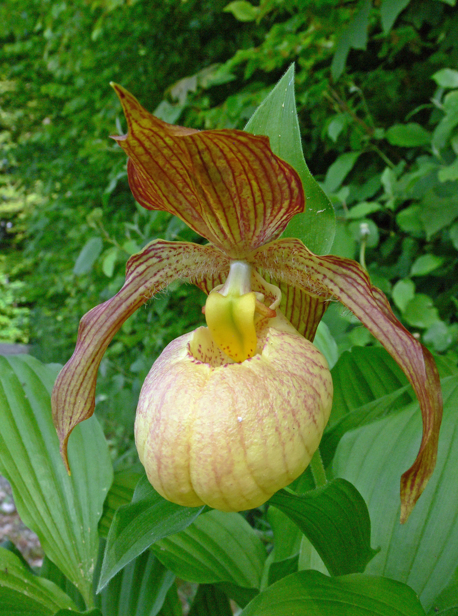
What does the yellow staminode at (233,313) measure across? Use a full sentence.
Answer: To grasp the yellow staminode at (233,313), the gripper must open about 0.5 inches.
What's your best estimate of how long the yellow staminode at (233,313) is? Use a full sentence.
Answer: Tip to tip, the yellow staminode at (233,313) measures about 1.0 inches.
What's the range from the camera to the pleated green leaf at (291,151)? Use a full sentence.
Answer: The pleated green leaf at (291,151) has a depth from the camera of 6.6 inches.
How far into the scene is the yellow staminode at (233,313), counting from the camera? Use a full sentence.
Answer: The range from the camera to the yellow staminode at (233,313) is 6.6 inches.
